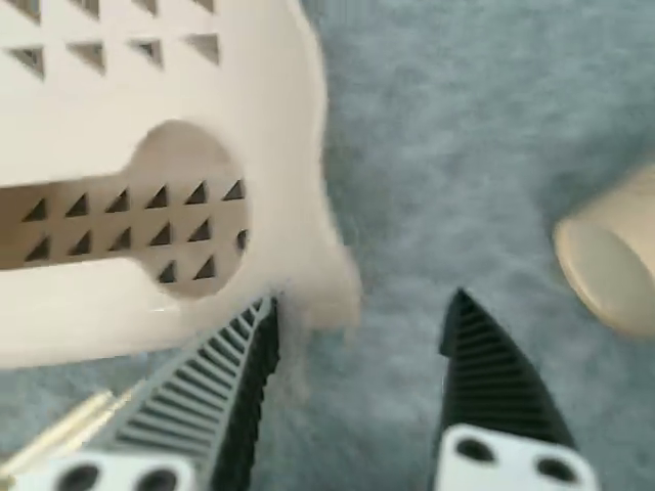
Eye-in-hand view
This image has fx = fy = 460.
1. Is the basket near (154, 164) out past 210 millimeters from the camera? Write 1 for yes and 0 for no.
0
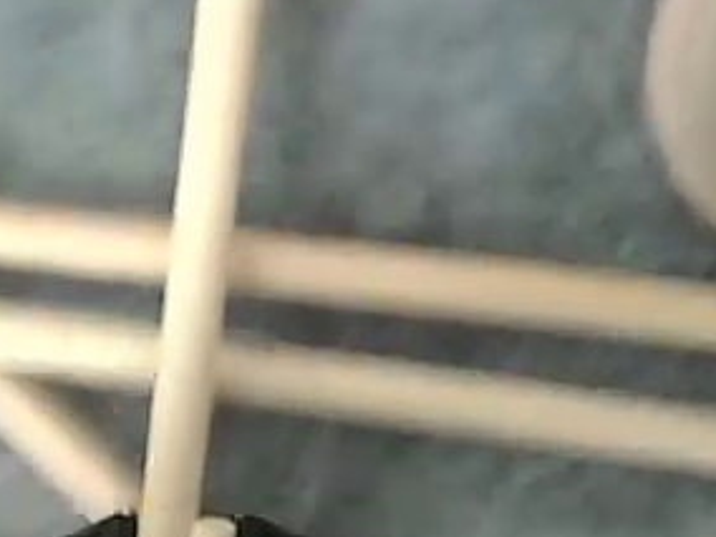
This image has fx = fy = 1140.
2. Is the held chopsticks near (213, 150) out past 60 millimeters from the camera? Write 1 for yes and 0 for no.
1
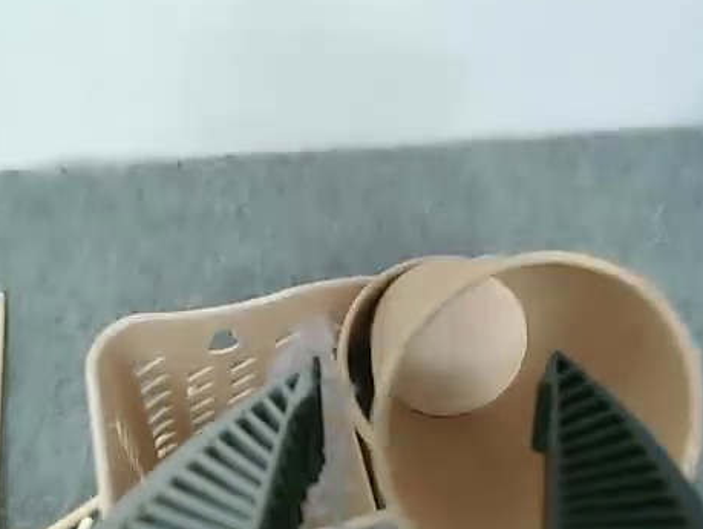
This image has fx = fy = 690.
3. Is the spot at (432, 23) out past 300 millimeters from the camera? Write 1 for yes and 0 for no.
1
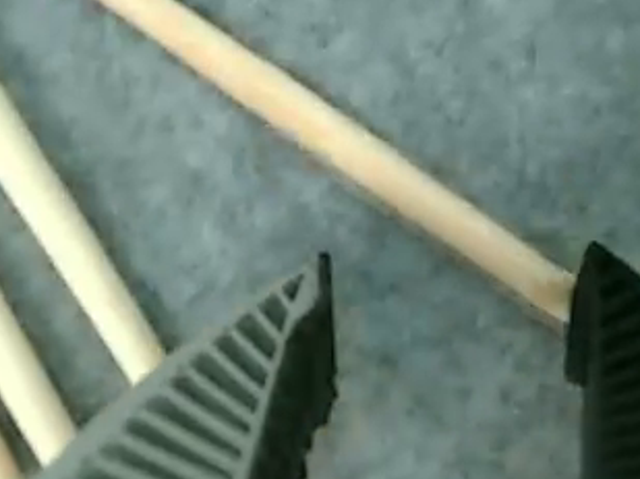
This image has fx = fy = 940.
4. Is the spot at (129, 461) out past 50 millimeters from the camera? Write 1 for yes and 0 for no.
1
